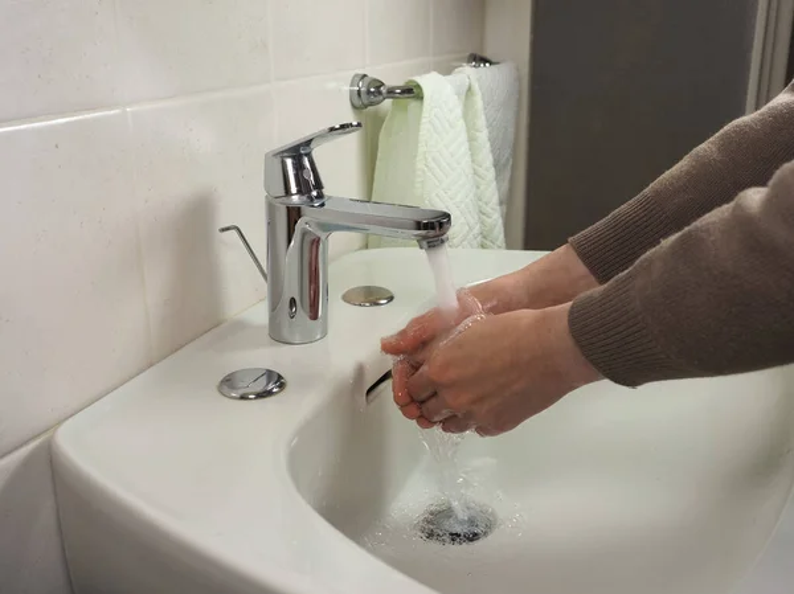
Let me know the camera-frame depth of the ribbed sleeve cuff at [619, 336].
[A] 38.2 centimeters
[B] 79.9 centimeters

[B]

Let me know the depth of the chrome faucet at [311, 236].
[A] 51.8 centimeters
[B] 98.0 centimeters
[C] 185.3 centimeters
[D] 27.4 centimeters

[B]

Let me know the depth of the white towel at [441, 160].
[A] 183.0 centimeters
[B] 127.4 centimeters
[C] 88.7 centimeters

[B]

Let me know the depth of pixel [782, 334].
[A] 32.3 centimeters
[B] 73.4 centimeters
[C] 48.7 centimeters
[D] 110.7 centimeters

[B]

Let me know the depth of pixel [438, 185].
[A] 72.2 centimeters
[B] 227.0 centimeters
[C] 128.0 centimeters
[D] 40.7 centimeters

[C]

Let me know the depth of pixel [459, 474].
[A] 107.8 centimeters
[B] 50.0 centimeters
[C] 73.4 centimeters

[A]

